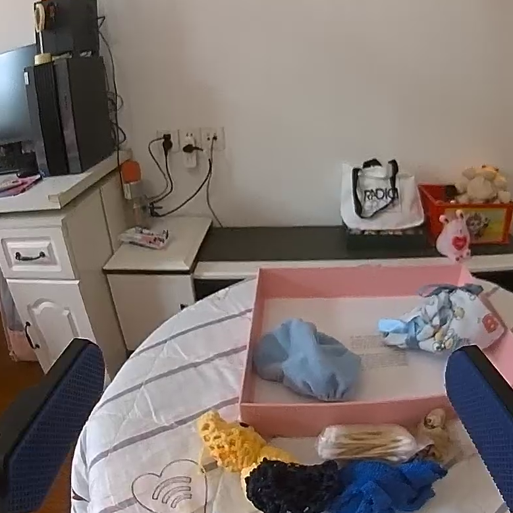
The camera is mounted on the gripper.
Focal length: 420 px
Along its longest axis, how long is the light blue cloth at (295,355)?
115mm

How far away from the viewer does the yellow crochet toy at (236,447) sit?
329mm

